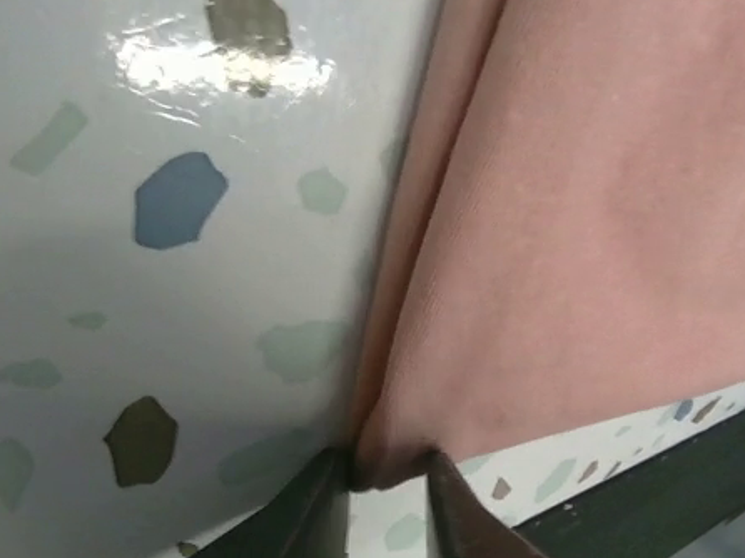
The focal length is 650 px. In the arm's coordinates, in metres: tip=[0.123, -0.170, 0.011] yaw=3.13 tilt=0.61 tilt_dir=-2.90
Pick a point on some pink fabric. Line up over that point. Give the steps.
Pink fabric: pixel (674, 144)
Where the gripper would land: (384, 458)
Error right in the picture ≈ 0.067 m
Error up in the picture ≈ 0.062 m
Picture right, in the arm's axes = (cos(yaw), sin(yaw)) = (cos(3.13), sin(3.13)) = (-1.000, 0.012)
Picture up, in the arm's axes = (-sin(yaw), cos(yaw)) = (-0.012, -1.000)
Move = error right × picture right + error up × picture up = 0.067 × (-1.000, 0.012) + 0.062 × (-0.012, -1.000) = (-0.068, -0.061) m
Goal = tip + move = (0.123, -0.170) + (-0.068, -0.061) = (0.055, -0.231) m
Length of the move = √((-0.068)² + (-0.061)²) = 0.091 m
Already lined up (within 0.02 m)? 0.091 ≥ 0.02, so no
